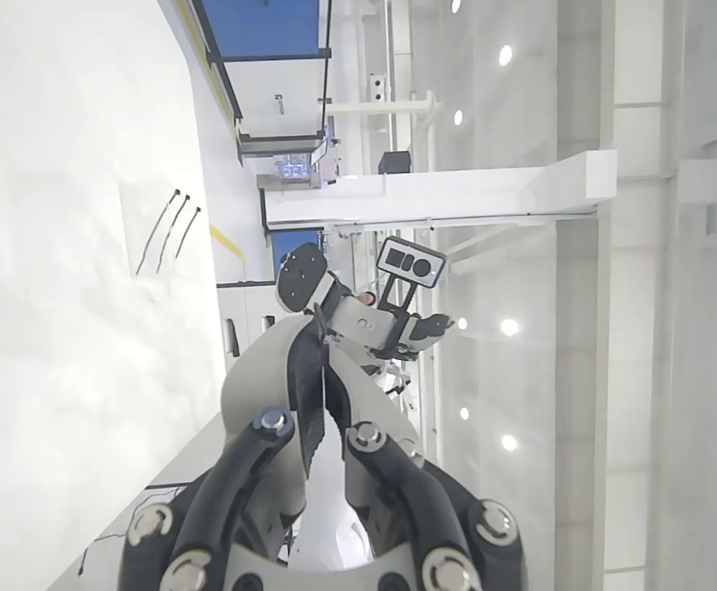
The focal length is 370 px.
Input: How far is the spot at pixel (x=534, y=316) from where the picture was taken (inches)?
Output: 137.6 in
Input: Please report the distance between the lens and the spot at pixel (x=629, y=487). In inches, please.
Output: 100.0 in
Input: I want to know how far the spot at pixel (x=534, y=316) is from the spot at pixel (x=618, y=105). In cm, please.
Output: 168.2 cm
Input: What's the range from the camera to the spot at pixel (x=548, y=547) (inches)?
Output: 125.3 in
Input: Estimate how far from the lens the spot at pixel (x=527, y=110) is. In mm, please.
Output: 3511 mm
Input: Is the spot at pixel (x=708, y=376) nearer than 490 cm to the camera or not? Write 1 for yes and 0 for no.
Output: 1
